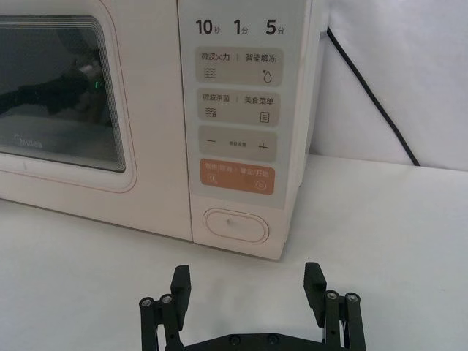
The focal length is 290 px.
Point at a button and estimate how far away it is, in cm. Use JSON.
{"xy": [238, 226], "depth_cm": 24.0}
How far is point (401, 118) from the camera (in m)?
0.44
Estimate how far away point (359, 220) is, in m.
0.33
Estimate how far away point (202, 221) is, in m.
0.25
